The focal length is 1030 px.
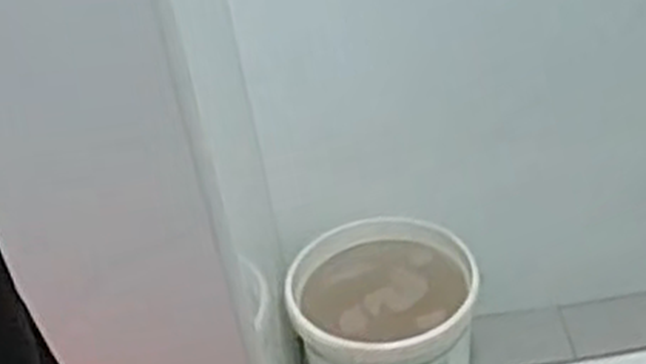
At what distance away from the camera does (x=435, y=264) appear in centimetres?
165.6

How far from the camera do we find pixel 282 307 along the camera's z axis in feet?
5.33

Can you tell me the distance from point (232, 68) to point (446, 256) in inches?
17.44

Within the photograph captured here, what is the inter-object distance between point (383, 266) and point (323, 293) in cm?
11.4

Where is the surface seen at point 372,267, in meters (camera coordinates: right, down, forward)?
(0.082, 0.142, 1.705)

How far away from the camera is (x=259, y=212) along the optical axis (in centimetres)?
170.6

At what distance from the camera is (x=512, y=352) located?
1.82 m

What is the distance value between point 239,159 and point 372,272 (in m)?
0.28

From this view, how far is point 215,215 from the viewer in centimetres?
114.8

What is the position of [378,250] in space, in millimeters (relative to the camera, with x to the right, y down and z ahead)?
(92, 114, 1706)

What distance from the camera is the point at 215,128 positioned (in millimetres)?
1613

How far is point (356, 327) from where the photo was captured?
1.55 m

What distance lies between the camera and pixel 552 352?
1838mm

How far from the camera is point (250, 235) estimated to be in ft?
5.45

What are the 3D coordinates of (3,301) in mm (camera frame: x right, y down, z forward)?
(-145, 56, 492)
